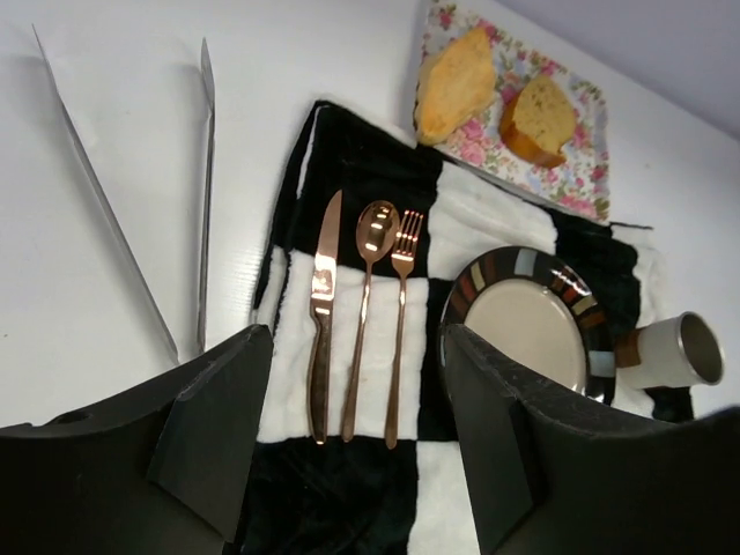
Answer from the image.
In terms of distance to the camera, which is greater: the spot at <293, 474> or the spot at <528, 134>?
the spot at <528, 134>
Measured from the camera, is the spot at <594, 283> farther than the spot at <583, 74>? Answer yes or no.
no
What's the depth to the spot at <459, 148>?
0.500 metres
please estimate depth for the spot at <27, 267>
0.299 metres
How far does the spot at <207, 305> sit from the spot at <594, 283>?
0.415 metres
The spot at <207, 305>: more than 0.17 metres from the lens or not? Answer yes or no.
yes
